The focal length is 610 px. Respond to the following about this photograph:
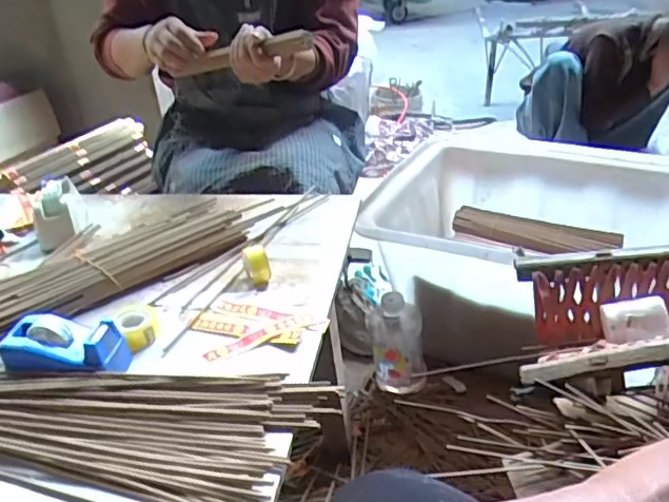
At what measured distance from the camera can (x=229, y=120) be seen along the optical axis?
3.712ft

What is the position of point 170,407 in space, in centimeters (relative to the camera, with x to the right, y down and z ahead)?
(-13.5, 12.9, 50.3)

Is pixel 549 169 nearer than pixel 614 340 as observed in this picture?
No

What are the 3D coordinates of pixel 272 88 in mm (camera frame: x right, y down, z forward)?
(-107, -280, 1053)

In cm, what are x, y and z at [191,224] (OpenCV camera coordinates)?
(-17.1, -3.2, 72.8)

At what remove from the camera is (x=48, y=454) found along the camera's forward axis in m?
0.48

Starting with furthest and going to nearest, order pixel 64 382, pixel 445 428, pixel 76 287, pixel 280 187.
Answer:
pixel 445 428
pixel 280 187
pixel 76 287
pixel 64 382

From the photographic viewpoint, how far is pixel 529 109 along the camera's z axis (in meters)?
1.75

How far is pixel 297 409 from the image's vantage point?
0.50m

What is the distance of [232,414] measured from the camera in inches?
19.40

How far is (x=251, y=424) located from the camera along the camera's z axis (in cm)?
48.7

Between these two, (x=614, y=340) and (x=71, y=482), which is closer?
(x=71, y=482)

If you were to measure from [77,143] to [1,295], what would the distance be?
28.15 inches

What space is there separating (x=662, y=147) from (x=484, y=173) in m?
0.83

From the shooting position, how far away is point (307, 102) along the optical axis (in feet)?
3.65

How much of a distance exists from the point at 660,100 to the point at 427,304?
1023 mm

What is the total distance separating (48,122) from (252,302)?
1754 mm

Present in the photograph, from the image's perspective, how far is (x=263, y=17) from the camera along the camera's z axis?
106.0cm

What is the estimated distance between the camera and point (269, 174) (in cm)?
91.6

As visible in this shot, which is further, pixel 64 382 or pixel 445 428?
pixel 445 428

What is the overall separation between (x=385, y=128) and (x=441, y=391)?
3.925 feet

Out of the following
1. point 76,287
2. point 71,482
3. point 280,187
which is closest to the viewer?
point 71,482

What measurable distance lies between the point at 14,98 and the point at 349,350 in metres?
1.43
